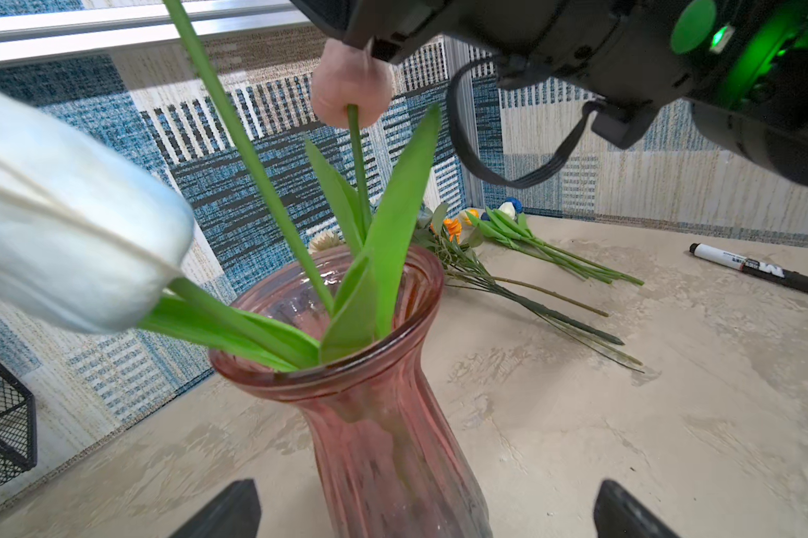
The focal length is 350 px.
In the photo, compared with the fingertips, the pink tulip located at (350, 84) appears higher.
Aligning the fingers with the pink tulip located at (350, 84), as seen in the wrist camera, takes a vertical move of 9.8 cm up.
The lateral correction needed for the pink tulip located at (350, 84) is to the left.
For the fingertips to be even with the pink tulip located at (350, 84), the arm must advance 10.6 cm.
